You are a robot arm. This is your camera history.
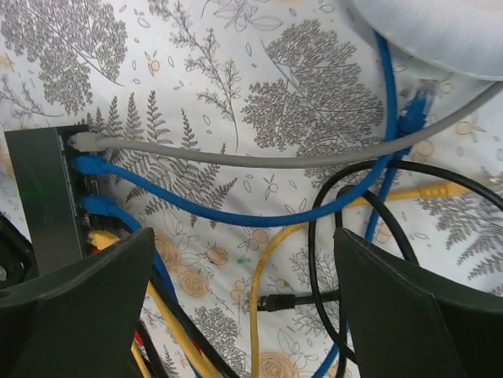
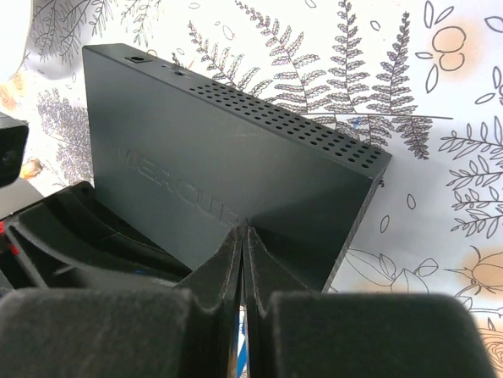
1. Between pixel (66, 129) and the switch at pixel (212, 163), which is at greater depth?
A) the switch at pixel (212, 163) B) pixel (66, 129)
B)
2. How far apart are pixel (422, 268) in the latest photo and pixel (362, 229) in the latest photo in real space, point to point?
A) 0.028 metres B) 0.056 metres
A)
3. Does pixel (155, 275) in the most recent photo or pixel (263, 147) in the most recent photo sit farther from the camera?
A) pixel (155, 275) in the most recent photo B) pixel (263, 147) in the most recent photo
A)
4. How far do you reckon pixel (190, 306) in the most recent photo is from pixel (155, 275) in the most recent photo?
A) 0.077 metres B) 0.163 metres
B)
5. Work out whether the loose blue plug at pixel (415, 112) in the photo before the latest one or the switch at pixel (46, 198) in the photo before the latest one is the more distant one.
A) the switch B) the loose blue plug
A)
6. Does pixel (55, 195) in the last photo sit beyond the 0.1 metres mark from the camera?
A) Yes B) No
A)
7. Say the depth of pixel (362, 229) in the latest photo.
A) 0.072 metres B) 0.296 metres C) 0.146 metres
C)
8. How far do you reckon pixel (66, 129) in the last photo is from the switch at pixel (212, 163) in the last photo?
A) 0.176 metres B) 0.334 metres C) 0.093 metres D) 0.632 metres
A)
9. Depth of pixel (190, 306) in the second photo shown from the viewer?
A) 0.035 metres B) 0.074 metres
A)
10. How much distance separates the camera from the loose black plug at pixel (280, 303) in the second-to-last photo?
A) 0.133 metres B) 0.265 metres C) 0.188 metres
B)
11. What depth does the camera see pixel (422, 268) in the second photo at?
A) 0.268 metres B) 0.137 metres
B)
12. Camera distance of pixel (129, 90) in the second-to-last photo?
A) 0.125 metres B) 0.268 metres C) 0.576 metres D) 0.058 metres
B)
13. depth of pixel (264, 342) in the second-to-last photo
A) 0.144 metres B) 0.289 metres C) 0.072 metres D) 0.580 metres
B)
